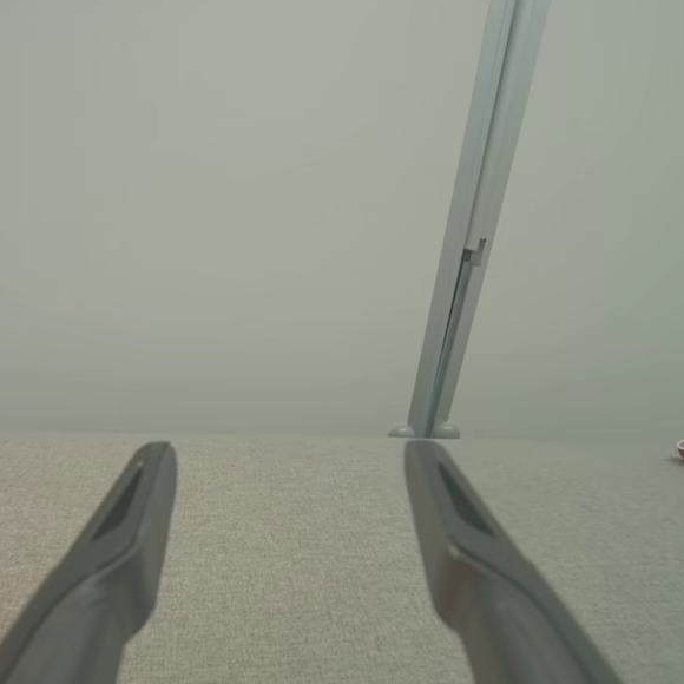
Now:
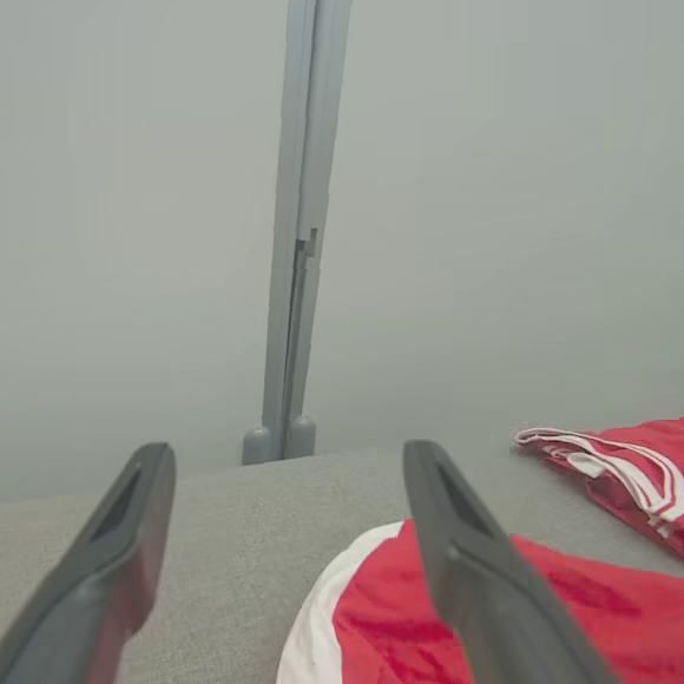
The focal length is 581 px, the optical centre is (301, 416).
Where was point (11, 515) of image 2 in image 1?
[198, 433]
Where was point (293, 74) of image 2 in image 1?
[482, 92]
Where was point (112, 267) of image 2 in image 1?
[297, 255]
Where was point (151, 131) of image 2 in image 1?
[348, 137]
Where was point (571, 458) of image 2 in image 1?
out of view
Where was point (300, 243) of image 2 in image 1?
[467, 252]
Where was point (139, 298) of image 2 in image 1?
[315, 286]
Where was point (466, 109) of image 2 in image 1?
[651, 132]
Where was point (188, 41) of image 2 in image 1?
[391, 59]
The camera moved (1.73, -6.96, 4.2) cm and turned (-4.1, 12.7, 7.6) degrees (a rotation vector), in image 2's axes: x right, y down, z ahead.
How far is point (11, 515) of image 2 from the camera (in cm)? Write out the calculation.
In image 1: (198, 433)
Lens distortion: small
Without the rotation = (198, 433) rotated by (4.1, -12.7, -7.6) degrees = (58, 414)
Shift in y = 414 − 515 = -101 px
Pixels from centre = 414 − 416 = -2 px
Depth = (focal length × move down − pixels from centre × move ahead) ÷ shift = (581 × (-6.96) − (-2) × 4.2) ÷ (-101) = (-4043.76 − (-8.4)) ÷ (-101) = -4035.36 ÷ (-101) = 40.0 cm
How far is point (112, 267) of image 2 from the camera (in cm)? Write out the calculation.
In image 1: (297, 255)
Lens distortion: small
Without the rotation = (297, 255) rotated by (4.1, -12.7, -7.6) degrees = (139, 214)
Shift in y = 214 − 267 = -53 px
Pixels from centre = 214 − 416 = -202 px
Depth = (focal length × move down − pixels from centre × move ahead) ÷ shift = (581 × (-6.96) − (-202) × 4.2) ÷ (-53) = (-4043.76 − (-848.4)) ÷ (-53) = -3195.36 ÷ (-53) = 60.3 cm
